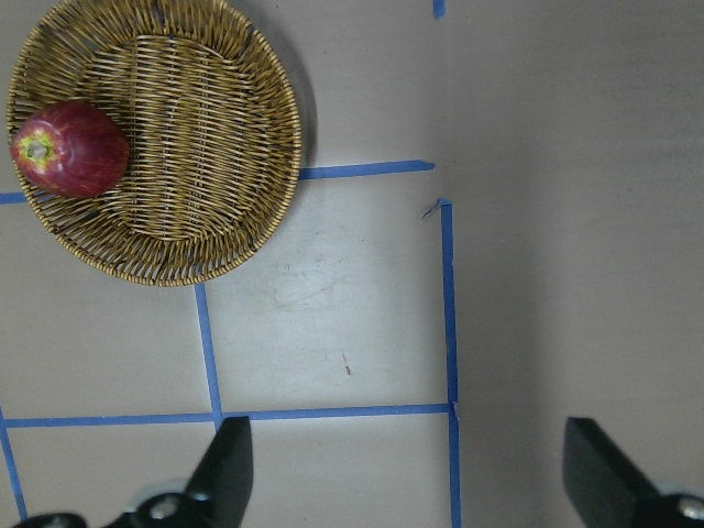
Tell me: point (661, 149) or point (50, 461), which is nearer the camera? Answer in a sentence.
Point (661, 149) is nearer.
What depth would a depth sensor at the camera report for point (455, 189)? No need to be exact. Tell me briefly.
462 mm or so.
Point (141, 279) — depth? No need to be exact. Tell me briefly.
Close to 454 mm.
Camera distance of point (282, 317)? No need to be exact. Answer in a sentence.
Its depth is about 500 mm.
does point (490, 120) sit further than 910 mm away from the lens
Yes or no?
no
